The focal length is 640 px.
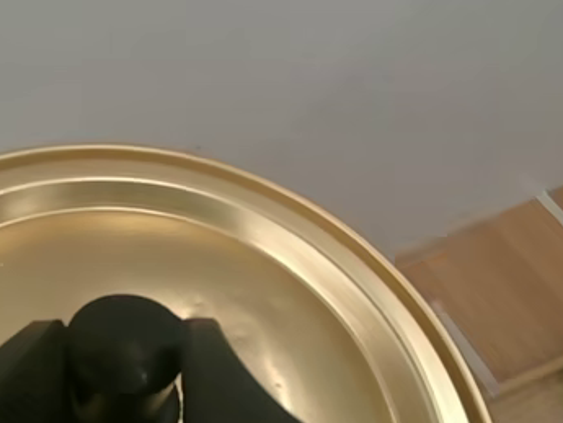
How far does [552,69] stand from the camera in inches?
19.99

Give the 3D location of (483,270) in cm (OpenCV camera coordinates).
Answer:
(18.5, 5.4, 61.6)

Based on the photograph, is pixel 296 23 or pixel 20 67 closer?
pixel 20 67

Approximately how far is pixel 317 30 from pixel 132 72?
0.357 feet

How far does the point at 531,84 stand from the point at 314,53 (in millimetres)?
218

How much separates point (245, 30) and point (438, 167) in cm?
25.6

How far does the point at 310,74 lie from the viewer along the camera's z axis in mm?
387

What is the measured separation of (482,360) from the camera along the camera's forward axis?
56.0 cm

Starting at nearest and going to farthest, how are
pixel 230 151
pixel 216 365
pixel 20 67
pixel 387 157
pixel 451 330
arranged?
pixel 216 365
pixel 20 67
pixel 230 151
pixel 387 157
pixel 451 330

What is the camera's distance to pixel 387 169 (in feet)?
1.659

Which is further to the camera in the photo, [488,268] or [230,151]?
[488,268]

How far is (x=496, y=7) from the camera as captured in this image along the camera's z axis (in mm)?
421

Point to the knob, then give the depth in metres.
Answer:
[124,360], 0.113 metres

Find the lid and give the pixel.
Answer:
(317, 311)

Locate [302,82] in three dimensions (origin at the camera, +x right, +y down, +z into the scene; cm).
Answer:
(1.2, -7.8, 38.9)

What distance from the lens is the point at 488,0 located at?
0.414 m

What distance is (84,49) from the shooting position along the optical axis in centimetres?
29.8

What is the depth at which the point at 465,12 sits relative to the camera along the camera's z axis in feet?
1.350

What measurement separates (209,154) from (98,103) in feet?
0.297
